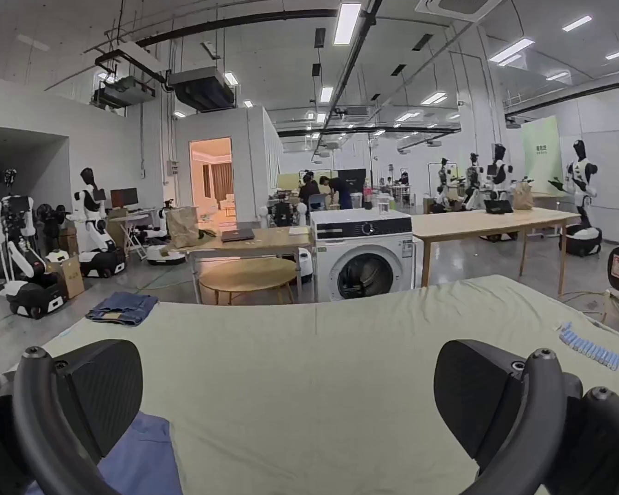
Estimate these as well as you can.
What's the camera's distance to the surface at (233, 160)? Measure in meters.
5.95
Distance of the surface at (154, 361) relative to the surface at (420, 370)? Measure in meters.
0.76
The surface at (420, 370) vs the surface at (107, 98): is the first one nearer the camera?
yes
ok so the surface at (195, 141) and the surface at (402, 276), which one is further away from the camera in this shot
surface at (195, 141)
